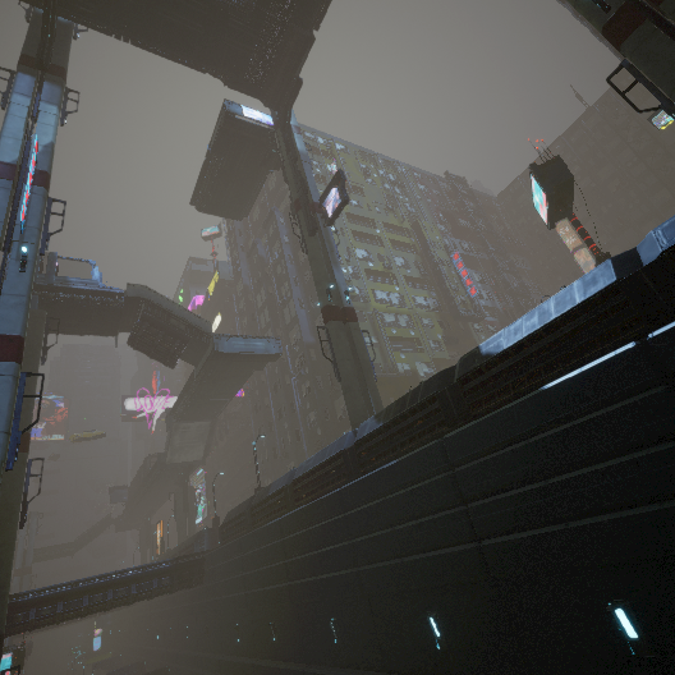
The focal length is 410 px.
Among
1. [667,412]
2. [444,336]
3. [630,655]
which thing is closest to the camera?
[667,412]

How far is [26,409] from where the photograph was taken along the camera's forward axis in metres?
23.1

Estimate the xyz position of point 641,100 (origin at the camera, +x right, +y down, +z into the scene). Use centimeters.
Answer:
(4465, -3496, 5835)

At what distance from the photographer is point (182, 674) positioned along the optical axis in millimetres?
33655

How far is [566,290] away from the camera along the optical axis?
10292 millimetres

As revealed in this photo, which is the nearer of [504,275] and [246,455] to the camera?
[246,455]

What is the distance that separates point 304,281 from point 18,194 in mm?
28206

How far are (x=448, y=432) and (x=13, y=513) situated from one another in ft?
71.5

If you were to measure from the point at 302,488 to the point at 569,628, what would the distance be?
13171mm

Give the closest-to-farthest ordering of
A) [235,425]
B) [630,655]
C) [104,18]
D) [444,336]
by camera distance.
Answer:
[630,655] < [104,18] < [444,336] < [235,425]

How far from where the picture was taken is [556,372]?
999cm

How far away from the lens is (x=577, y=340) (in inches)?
375

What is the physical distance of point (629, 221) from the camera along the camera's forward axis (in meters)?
59.7

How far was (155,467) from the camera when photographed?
51.4 m

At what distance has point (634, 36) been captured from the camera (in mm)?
12105

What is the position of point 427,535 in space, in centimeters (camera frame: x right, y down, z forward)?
(271, 589, 1260)

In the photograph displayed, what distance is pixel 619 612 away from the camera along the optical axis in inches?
329

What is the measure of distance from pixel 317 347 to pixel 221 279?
34.3 m

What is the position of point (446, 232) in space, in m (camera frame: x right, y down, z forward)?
(16.80, -16.32, 62.00)

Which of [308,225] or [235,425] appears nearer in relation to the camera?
[308,225]

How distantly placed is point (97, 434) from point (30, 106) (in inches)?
1971

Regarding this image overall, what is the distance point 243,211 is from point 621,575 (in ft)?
131

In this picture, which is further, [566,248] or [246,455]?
[566,248]
